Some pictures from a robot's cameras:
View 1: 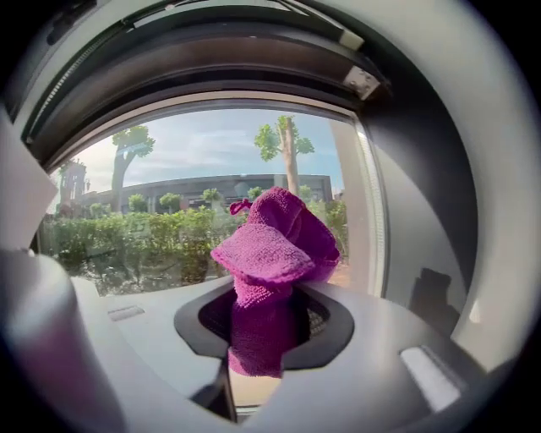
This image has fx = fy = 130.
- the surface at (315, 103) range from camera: 0.15 metres
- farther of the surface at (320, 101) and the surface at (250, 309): the surface at (320, 101)
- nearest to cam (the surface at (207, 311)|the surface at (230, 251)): the surface at (207, 311)
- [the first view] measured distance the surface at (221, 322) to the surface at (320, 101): 0.26 metres
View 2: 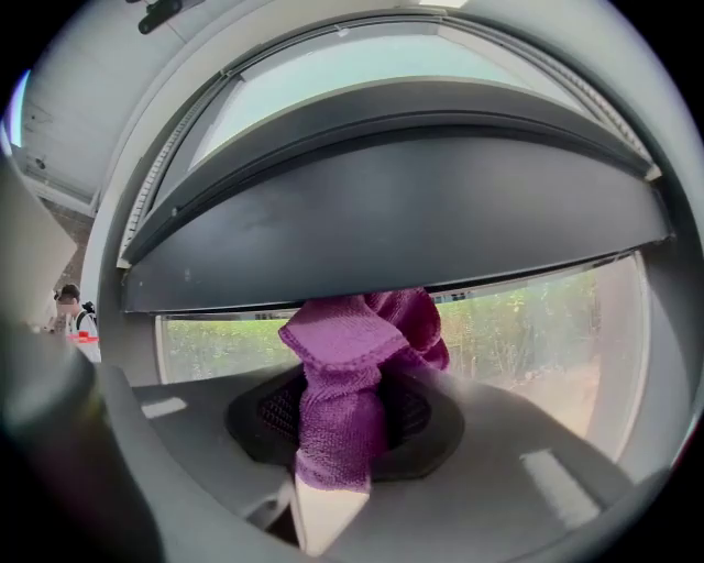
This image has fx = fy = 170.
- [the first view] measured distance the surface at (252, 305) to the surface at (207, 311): 0.02 metres
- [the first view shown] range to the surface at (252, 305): 0.06 metres
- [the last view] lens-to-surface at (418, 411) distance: 0.07 metres
